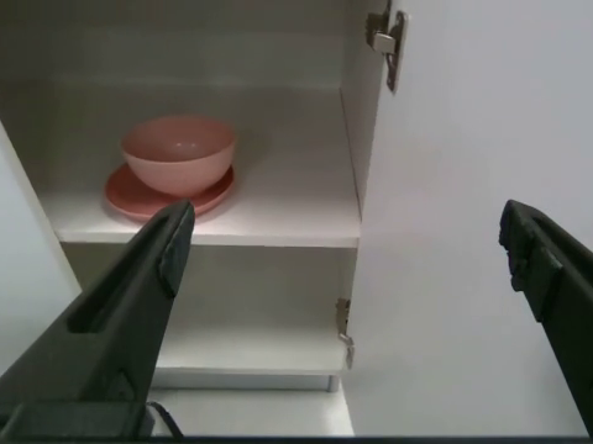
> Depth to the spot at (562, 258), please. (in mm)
About 89 mm from the camera.
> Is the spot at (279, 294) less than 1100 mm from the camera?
yes
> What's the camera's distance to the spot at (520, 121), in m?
Estimated at 0.183 m.
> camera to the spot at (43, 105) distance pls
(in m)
The camera is 0.708 m from the spot at (43, 105).
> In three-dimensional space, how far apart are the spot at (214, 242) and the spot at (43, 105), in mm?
Looks like 460 mm.
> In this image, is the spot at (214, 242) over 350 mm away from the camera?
yes
